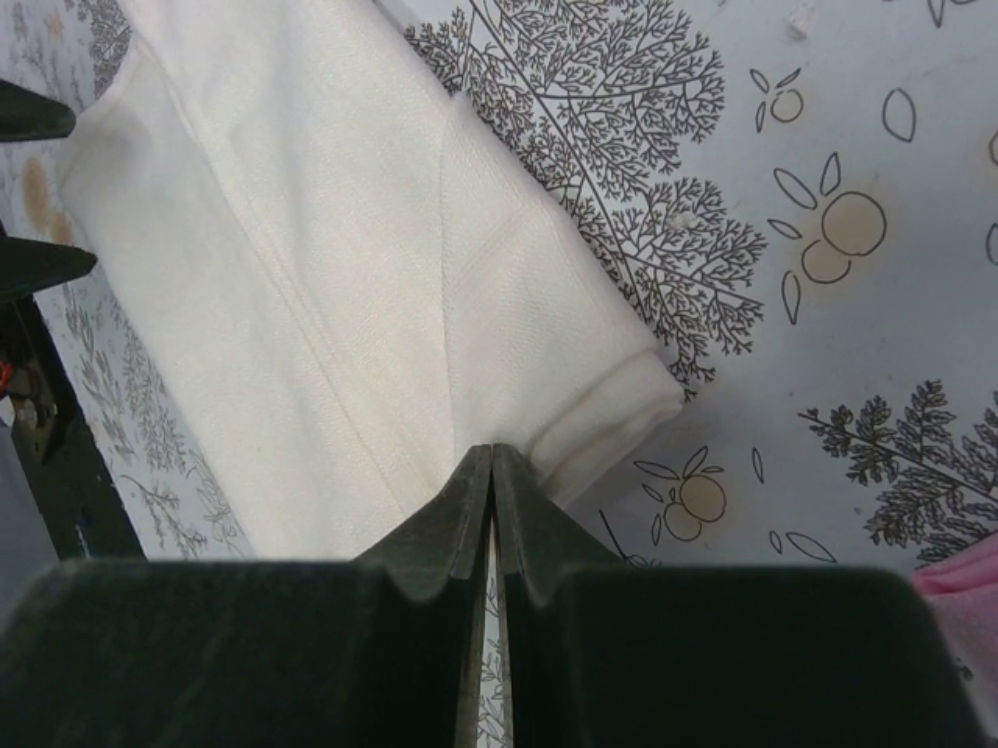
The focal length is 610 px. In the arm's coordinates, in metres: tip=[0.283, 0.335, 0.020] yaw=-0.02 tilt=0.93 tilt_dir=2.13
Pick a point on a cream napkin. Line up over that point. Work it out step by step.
Cream napkin: at (359, 296)
Going straight down, the gripper lands at: (507, 454)
Offset right in the picture: about -0.048 m
Offset up in the picture: about 0.039 m
Picture right, in the arm's axes = (cos(yaw), sin(yaw)) = (cos(-0.02), sin(-0.02)) = (1.000, -0.020)
Picture up, in the arm's axes = (-sin(yaw), cos(yaw)) = (0.020, 1.000)
Move = offset right * picture right + offset up * picture up = -0.048 * (1.000, -0.020) + 0.039 * (0.020, 1.000) = (-0.047, 0.040) m
Target = tip + move = (0.283, 0.335) + (-0.047, 0.040) = (0.236, 0.375) m
Distance to move = sqrt((-0.047)^2 + 0.040^2) = 0.062 m
Lined up to begin with (within 0.02 m)? 0.062 >= 0.02, so no
